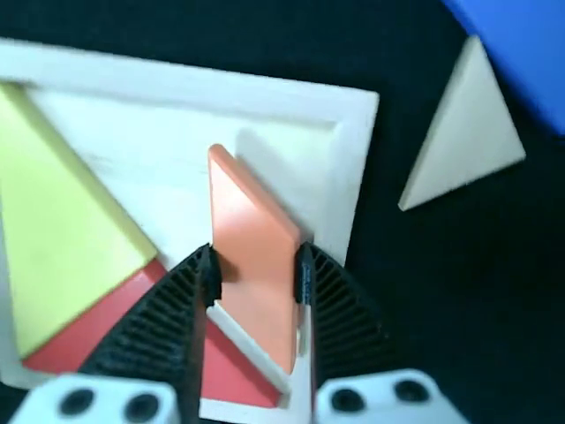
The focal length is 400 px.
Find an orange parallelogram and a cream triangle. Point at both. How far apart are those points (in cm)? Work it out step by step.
Orange parallelogram: pixel (249, 208), depth: about 12.3 cm
Cream triangle: pixel (463, 132), depth: about 11.5 cm
Difference across the image: about 6.5 cm
Depth difference = 12.3 - 11.5 = 0.8 cm
Total distance = sqrt(difference across the image^2 + depth difference^2) = sqrt(6.5^2 + 0.8^2) = 6.5 cm
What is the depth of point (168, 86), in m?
0.122
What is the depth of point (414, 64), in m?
0.115
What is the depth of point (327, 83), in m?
0.118
